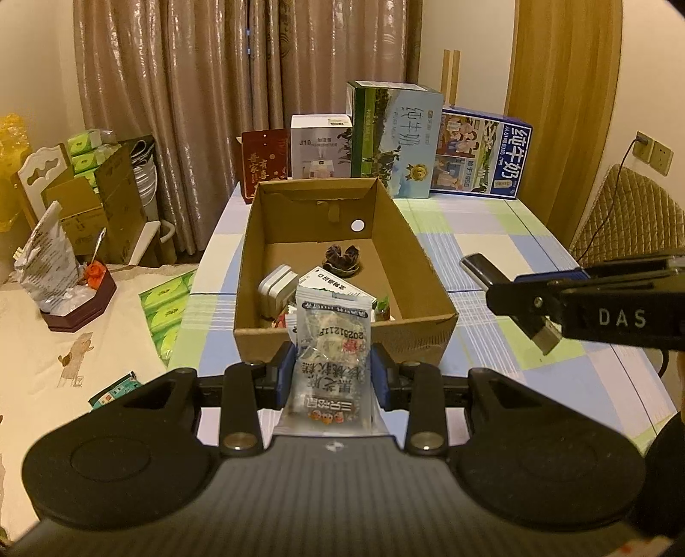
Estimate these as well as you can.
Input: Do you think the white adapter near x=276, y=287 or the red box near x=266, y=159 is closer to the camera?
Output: The white adapter is closest.
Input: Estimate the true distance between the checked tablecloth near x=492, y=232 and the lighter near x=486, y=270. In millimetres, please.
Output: Looks like 561 mm.
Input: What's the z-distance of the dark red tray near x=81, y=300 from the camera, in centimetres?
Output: Looks like 75.5 cm.
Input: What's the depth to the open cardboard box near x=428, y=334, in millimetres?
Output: Looks like 301 mm.
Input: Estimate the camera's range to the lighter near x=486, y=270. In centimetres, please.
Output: Estimated at 18.5 cm.
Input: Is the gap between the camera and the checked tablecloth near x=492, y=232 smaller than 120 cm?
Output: Yes.
